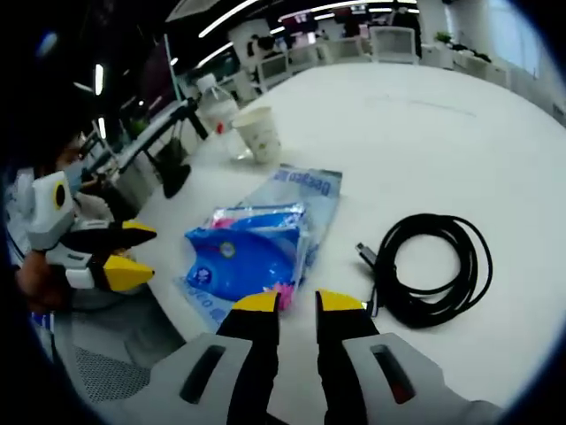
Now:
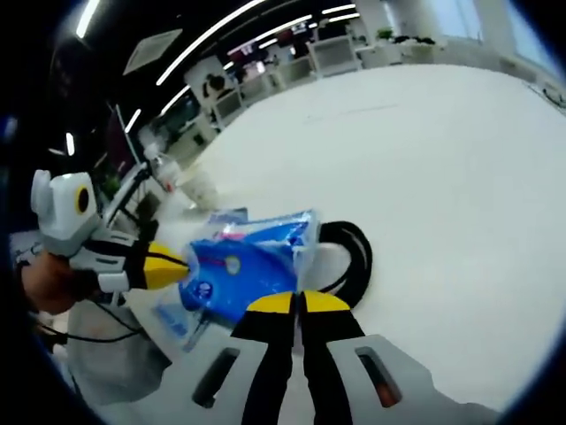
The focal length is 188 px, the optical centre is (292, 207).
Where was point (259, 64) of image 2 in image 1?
[310, 34]
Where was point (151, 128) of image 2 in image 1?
[186, 78]
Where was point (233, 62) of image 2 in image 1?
[283, 27]
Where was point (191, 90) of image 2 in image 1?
[233, 48]
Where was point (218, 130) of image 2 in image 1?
[259, 90]
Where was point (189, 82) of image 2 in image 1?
[233, 40]
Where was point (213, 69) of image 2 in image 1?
[259, 31]
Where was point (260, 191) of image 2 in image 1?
[341, 157]
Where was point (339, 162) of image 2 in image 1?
[431, 151]
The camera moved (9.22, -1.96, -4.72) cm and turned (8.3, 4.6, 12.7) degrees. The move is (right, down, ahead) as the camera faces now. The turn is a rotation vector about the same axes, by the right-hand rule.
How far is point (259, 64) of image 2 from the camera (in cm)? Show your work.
Match in image 1: (310, 34)
Lens distortion: too large to triangulate
Depth by eye ≈ 274.6 cm
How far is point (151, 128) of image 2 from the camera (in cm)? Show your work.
Match in image 1: (186, 78)
Lens distortion: too large to triangulate
Depth by eye ≈ 331.2 cm
